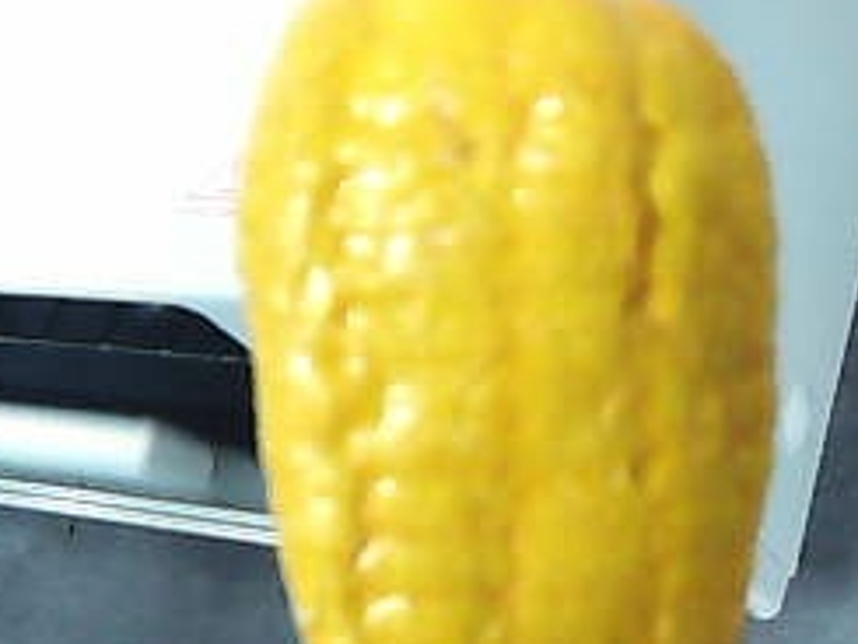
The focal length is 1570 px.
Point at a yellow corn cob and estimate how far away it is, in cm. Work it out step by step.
Pixel: (513, 376)
Opposite edges: (285, 577), (747, 577)
Size in the image = 747 - 285 = 462 px
Real size ≈ 3.2 cm
Depth = focal length · real size / size in the image = 1570 · 3.2 / 462 = 10.9 cm
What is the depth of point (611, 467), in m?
0.10
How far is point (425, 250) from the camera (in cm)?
9.7
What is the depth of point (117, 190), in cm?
30.9
